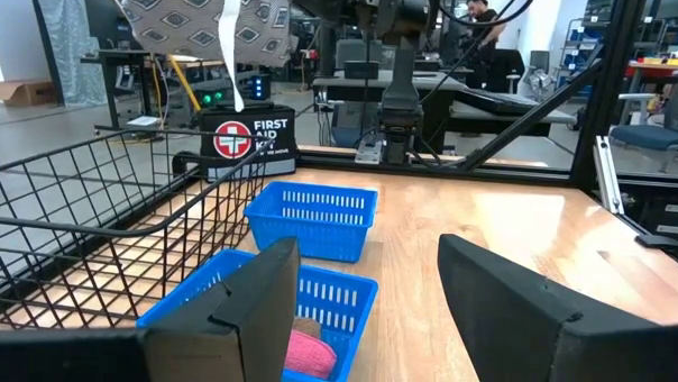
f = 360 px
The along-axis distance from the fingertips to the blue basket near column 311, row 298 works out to 0.169 m.
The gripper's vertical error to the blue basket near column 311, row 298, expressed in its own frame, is 0.148 m down.
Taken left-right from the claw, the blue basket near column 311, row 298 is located 0.032 m to the left.
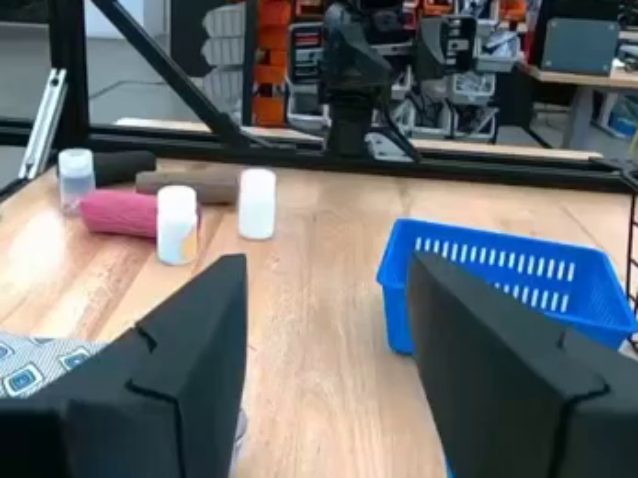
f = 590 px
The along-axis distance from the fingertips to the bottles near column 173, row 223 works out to 0.352 m.
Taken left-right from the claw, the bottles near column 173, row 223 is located 0.093 m to the left.
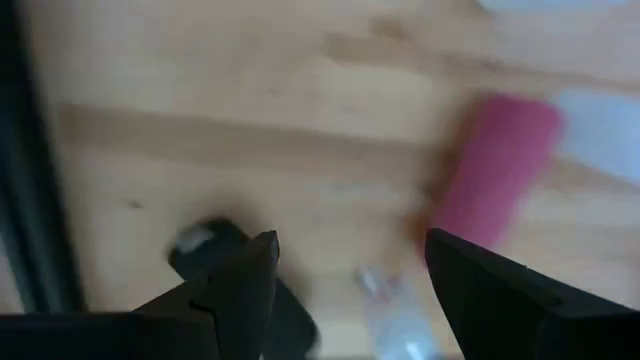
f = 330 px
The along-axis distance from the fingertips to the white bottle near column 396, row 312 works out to 0.110 m.
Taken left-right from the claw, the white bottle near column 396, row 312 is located 0.048 m to the right.
